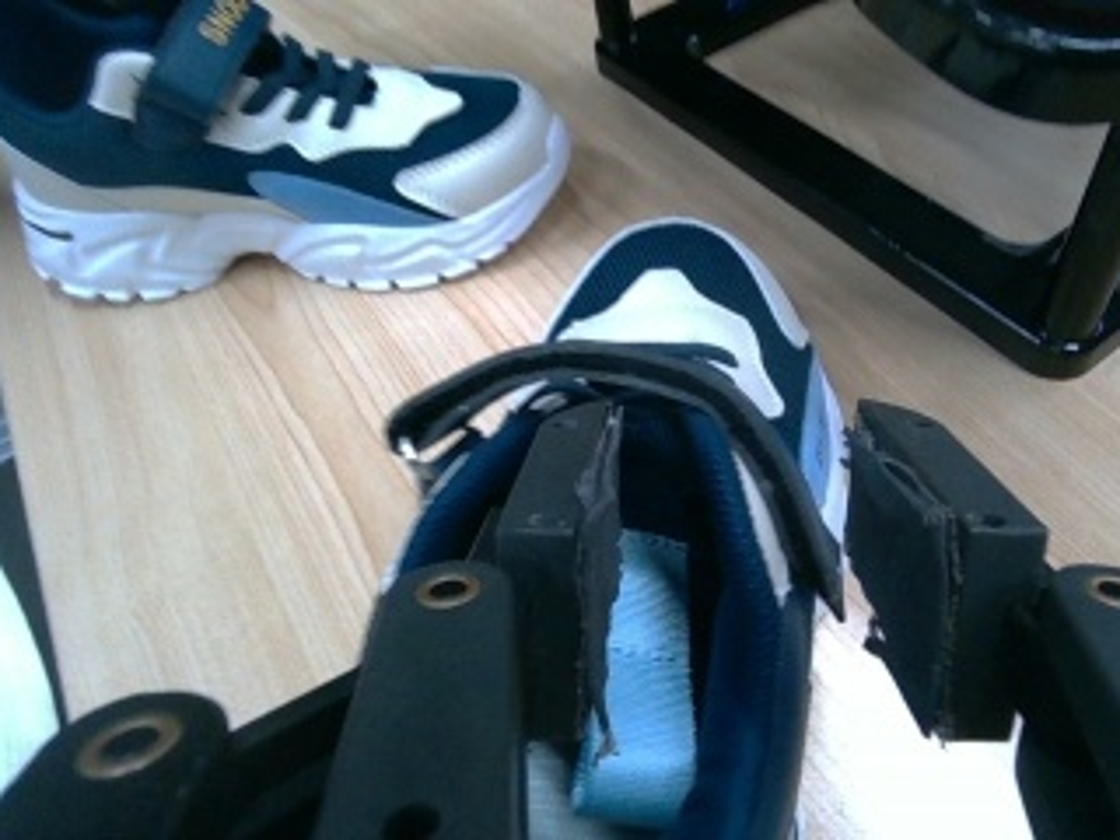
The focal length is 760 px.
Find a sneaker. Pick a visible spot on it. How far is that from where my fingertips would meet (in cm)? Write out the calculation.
Where the fingertips would meet: at (730, 477), depth ≈ 11.2 cm
Sneaker: at (211, 145), depth ≈ 25.5 cm
Ahead = object depth - fingertip depth = 25.5 - 11.2 = 14.3 cm
Right of the fingertips ≈ -16.3 cm
Down from the fingertips ≈ -10.2 cm
Distance = sqrt(ahead^2 + right^2 + down^2) = sqrt(14.3^2 + (-16.3)^2 + (-10.2)^2) = 24.0 cm
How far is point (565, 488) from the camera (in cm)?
8.0
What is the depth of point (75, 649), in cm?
21.8
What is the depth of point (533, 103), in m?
0.276
